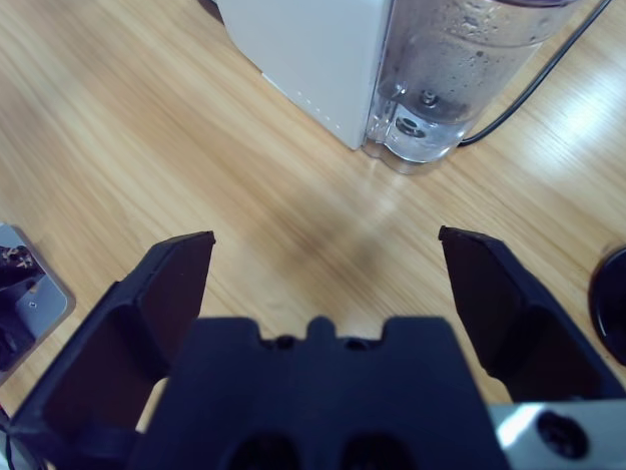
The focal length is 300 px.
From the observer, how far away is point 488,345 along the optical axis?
86 millimetres

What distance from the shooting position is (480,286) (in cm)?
9.3

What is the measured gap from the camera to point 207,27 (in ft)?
1.066

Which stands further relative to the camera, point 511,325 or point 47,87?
point 47,87

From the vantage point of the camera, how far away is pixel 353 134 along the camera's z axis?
26.1cm

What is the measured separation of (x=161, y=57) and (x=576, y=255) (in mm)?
442

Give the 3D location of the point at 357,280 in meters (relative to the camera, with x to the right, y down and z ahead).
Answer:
(0.038, 0.039, 0.257)

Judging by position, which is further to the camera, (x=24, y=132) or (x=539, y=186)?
(x=24, y=132)

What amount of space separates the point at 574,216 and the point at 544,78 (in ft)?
0.466

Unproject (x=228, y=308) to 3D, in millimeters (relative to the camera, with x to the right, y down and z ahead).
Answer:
(-73, 63, 257)

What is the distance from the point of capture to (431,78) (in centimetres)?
16.9

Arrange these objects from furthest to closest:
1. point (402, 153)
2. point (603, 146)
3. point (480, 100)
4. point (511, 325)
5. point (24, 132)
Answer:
point (24, 132)
point (603, 146)
point (402, 153)
point (480, 100)
point (511, 325)

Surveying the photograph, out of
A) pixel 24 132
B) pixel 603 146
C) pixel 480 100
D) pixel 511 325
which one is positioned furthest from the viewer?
pixel 24 132

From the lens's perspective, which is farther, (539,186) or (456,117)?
(539,186)

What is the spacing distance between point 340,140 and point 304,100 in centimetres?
4.8

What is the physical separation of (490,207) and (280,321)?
0.694 ft

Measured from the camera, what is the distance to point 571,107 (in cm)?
28.4

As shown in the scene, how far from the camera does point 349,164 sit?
0.924 feet

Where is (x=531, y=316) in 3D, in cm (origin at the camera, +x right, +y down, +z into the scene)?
(5.5, 2.0, 7.2)

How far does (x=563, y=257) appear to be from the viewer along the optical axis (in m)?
0.252

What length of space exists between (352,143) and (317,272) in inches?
4.76

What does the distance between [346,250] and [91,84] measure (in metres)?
0.314

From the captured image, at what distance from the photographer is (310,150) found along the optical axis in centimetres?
28.7
